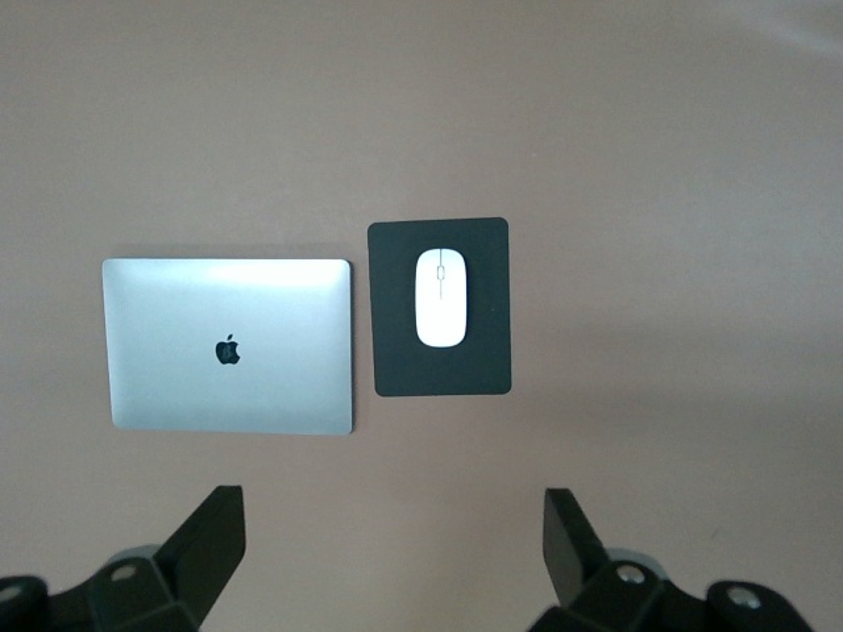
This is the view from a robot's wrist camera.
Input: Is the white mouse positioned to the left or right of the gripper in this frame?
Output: right
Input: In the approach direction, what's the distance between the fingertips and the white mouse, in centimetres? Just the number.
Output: 42.9
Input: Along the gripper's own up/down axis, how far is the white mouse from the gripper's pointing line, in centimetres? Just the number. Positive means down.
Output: -8.8
